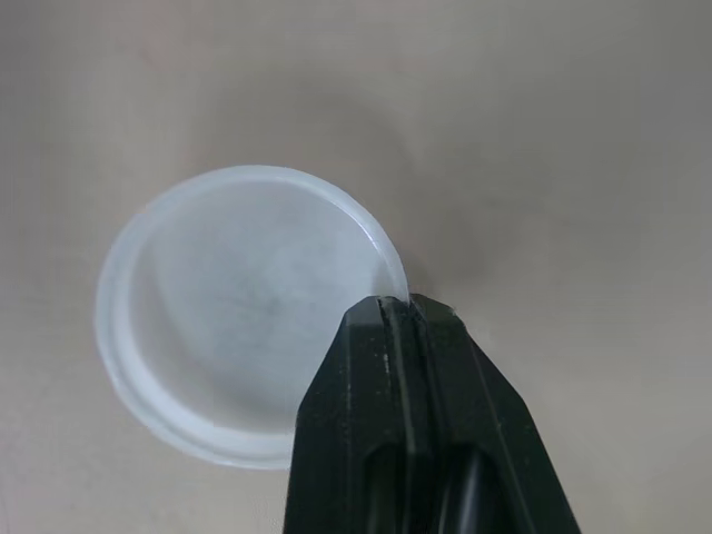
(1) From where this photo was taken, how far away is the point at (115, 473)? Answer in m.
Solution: I'd say 0.108 m.
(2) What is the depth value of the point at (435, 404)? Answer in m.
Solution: Depth: 0.061 m.
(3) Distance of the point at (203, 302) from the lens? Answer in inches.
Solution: It's roughly 4.2 in from the lens.
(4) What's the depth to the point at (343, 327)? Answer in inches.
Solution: It's about 3.2 in away.
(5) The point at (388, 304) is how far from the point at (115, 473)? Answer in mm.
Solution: Estimated: 82 mm.
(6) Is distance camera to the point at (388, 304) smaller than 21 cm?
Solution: yes
